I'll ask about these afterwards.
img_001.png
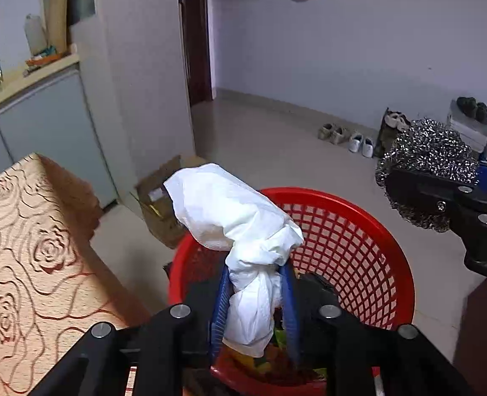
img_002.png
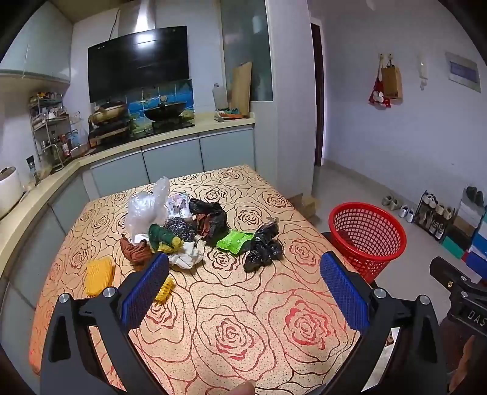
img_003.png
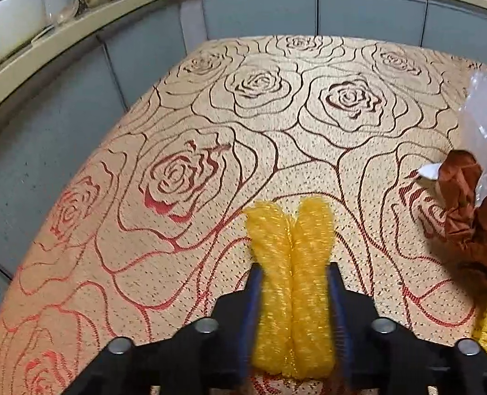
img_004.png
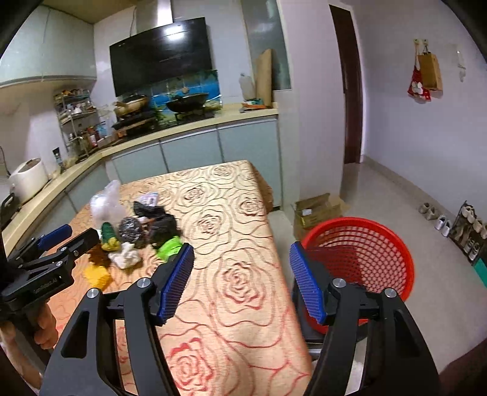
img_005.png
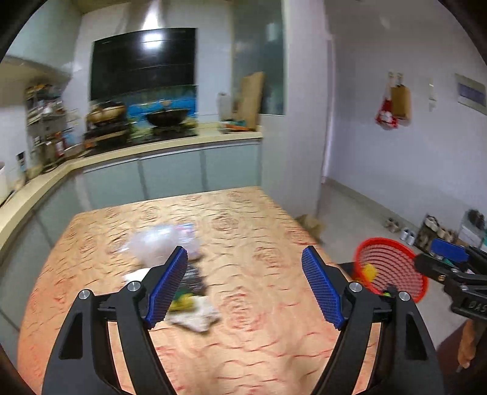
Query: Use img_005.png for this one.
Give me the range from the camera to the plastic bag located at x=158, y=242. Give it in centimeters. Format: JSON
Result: {"value_cm": 26.7}
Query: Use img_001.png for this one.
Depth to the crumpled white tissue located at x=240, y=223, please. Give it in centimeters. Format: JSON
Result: {"value_cm": 11.0}
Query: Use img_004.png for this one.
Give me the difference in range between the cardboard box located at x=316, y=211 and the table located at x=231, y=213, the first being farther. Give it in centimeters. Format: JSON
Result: {"value_cm": 67.5}
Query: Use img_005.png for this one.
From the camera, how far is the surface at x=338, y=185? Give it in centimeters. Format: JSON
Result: {"value_cm": 224.3}
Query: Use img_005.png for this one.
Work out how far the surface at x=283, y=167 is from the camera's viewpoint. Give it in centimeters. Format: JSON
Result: {"value_cm": 101.7}
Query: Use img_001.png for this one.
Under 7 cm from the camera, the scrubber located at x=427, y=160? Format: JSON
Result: {"value": false}
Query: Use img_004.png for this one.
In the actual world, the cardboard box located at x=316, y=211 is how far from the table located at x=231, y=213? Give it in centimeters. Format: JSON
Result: {"value_cm": 82.1}
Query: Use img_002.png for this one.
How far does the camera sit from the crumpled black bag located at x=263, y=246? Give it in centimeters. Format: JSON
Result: {"value_cm": 29.3}
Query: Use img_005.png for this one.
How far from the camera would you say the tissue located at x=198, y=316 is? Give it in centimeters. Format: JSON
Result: {"value_cm": 19.5}
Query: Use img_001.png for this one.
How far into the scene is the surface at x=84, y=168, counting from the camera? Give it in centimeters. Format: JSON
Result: {"value_cm": 97.8}
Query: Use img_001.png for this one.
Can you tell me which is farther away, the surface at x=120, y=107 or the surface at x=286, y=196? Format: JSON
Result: {"value": "surface at x=120, y=107"}
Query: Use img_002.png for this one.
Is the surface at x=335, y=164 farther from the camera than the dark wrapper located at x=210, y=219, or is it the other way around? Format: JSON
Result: {"value": "surface at x=335, y=164"}
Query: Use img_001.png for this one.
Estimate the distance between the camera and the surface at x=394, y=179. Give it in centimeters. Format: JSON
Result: {"value_cm": 11.6}
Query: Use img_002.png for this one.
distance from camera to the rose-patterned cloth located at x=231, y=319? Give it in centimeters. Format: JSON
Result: {"value_cm": 21.6}
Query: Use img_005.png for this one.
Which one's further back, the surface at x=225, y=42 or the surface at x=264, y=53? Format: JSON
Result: {"value": "surface at x=225, y=42"}
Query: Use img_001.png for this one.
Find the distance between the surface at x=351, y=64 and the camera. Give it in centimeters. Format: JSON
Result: {"value_cm": 145.4}
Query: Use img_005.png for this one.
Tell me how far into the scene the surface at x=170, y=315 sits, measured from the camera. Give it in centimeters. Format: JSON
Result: {"value_cm": 19.2}
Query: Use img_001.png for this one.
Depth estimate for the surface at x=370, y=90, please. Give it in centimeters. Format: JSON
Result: {"value_cm": 148.4}
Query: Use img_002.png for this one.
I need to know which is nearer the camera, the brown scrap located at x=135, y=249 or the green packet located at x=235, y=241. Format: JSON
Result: {"value": "brown scrap"}
